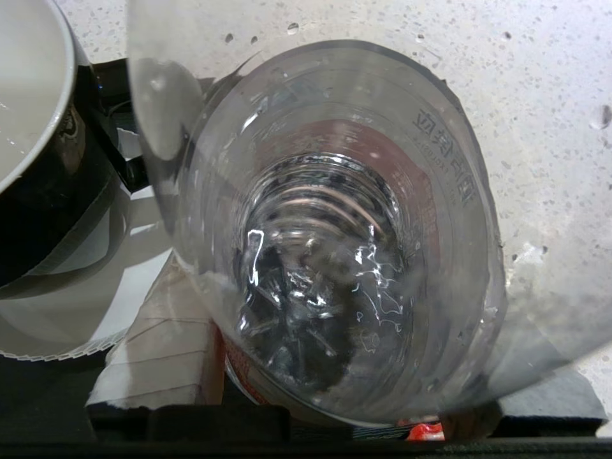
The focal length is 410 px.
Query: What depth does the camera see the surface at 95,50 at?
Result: 22.1 cm.
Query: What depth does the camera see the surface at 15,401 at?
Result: 15.6 cm.
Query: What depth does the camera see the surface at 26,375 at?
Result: 16.0 cm.
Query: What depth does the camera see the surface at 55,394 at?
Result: 15.8 cm.
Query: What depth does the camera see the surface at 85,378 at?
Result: 16.2 cm.
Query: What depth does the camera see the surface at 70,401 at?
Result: 15.8 cm.
